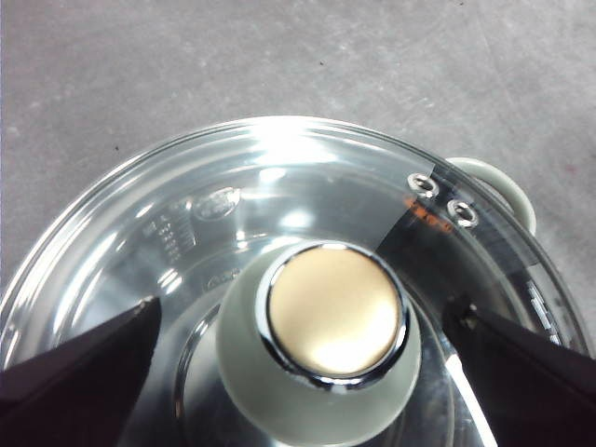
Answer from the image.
<question>What depth would a depth sensor at the camera report for the round knob at [322, 348]? (Unit: m) Just the number.</question>
<answer>0.12</answer>
